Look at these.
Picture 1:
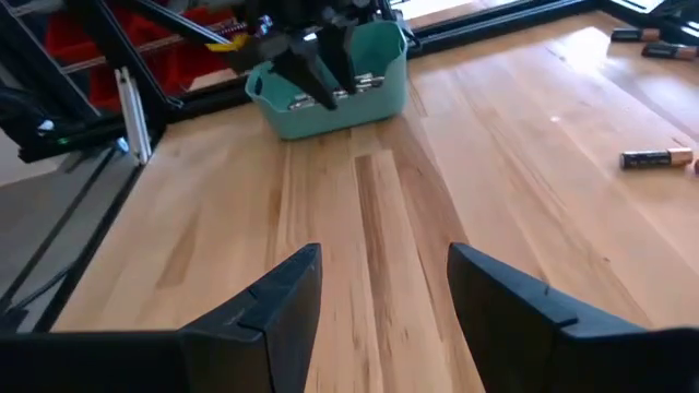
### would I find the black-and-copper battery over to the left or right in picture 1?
Right

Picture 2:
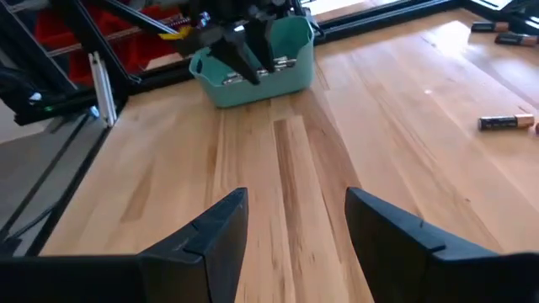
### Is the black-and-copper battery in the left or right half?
Right

